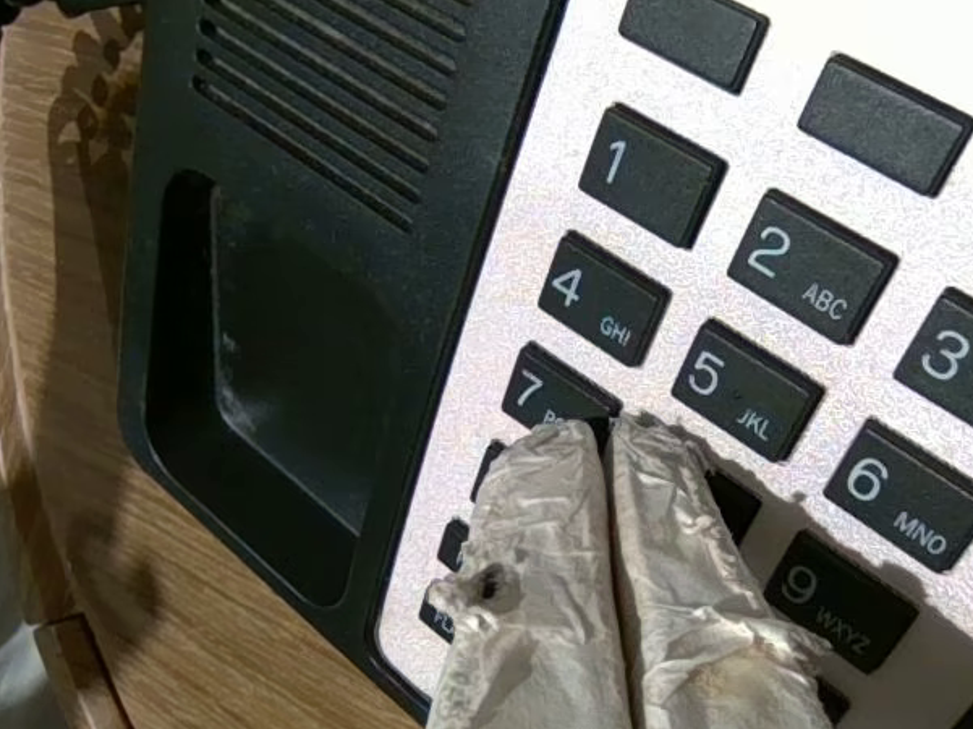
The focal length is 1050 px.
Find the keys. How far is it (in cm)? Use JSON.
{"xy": [811, 264], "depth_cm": 10.4}
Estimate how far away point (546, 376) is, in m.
0.13
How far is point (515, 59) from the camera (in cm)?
11.5
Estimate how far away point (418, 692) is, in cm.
15.8
